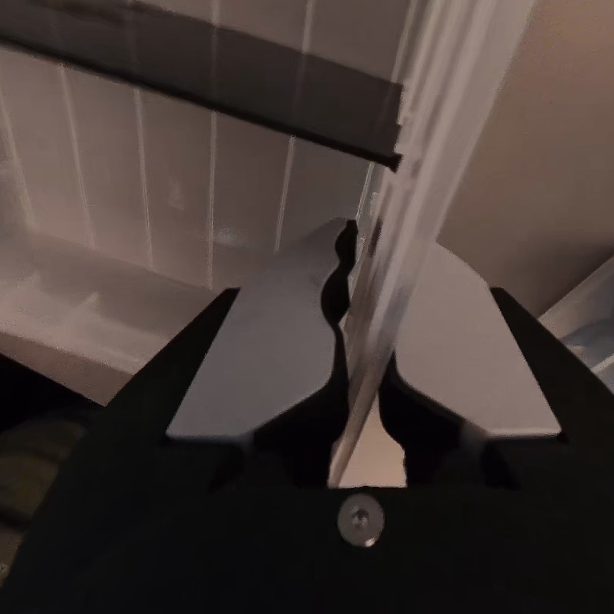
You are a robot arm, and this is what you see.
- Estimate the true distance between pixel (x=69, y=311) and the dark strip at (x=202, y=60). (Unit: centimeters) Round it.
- ~17 centimeters
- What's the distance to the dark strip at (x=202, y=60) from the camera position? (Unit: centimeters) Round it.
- ~12 centimeters
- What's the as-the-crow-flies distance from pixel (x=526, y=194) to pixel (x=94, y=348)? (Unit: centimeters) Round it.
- ~23 centimeters
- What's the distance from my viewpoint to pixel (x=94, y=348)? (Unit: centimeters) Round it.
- ~24 centimeters
